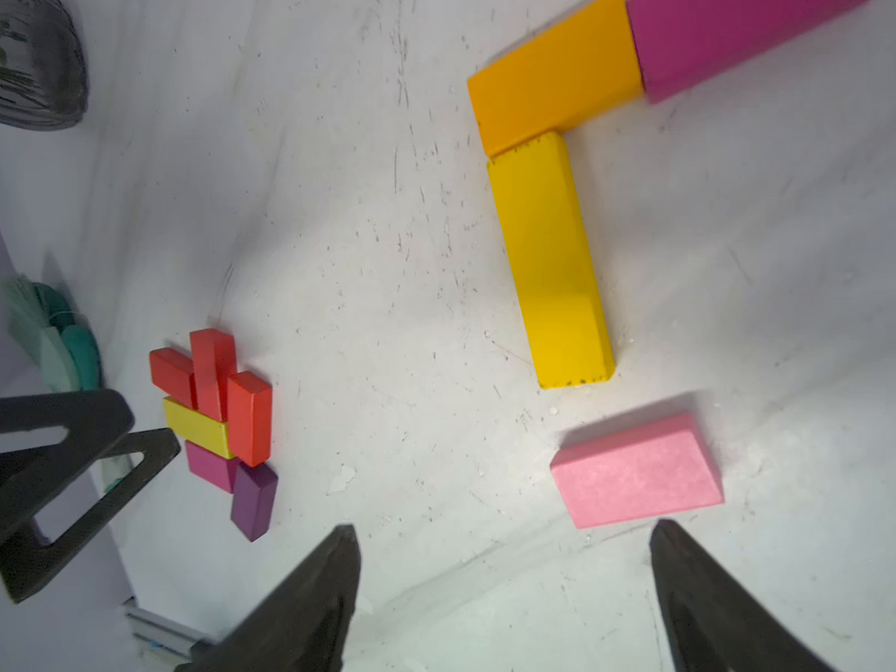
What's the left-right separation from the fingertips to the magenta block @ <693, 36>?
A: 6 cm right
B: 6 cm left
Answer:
A
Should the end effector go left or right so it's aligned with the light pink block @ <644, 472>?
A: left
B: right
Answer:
B
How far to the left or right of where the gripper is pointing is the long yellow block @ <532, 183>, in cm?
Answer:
1 cm right
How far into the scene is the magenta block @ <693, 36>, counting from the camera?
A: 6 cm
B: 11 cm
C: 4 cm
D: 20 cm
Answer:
B
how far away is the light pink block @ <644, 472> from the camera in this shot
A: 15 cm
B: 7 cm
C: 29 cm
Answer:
A
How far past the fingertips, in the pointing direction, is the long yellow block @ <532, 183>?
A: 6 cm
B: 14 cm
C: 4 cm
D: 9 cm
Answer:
D
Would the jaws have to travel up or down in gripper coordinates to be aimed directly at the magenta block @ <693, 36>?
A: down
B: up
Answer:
B
